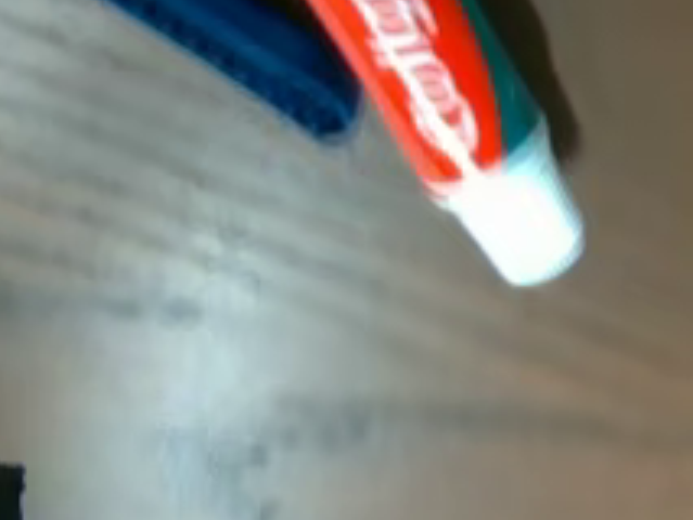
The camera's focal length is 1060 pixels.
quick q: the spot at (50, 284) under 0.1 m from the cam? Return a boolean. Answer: False
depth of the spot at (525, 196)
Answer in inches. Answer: 6.4 in.
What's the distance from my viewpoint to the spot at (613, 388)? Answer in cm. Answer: 21.2 cm.
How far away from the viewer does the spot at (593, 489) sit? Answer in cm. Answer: 22.7 cm.
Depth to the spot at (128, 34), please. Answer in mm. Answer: 166 mm.
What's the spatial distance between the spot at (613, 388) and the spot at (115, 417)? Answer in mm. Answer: 96 mm.
